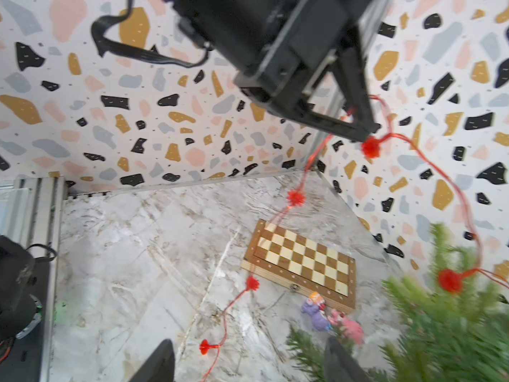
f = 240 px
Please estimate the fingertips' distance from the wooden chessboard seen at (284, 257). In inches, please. 16.9 inches.
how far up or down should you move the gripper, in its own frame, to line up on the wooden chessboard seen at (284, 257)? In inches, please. Down 8.7 inches.
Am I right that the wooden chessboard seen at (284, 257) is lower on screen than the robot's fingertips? No.
